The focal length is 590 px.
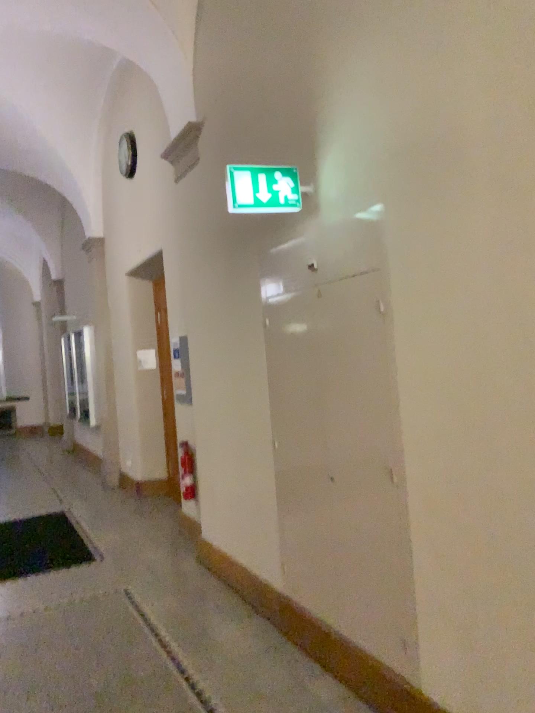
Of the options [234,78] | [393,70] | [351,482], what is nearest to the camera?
[393,70]

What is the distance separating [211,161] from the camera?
4020 millimetres

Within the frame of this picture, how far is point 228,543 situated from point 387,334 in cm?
237

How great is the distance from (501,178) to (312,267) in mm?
1194

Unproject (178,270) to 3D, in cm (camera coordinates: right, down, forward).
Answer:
(-73, -65, 489)

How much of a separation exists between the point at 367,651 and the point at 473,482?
1.13 metres

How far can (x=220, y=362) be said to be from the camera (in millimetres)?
4031

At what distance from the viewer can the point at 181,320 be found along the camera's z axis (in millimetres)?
4945

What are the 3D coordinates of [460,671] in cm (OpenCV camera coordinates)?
(71, 118, 216)

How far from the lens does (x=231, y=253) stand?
383 cm

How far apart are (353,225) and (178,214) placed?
2.48m

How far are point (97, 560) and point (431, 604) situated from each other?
3.41 m

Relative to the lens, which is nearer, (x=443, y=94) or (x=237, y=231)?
(x=443, y=94)

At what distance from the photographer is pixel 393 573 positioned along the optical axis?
2510 millimetres

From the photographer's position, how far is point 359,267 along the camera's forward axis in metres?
2.57

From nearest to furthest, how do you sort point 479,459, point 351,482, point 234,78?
point 479,459 → point 351,482 → point 234,78

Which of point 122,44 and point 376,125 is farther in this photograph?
point 122,44

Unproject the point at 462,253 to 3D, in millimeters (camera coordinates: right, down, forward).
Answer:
(676, -328, 2031)

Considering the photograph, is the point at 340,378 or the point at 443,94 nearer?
the point at 443,94

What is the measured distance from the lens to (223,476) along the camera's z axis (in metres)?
4.13

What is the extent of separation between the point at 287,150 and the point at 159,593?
3097 millimetres

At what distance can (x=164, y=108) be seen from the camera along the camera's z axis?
182 inches

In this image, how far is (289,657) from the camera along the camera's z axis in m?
3.17
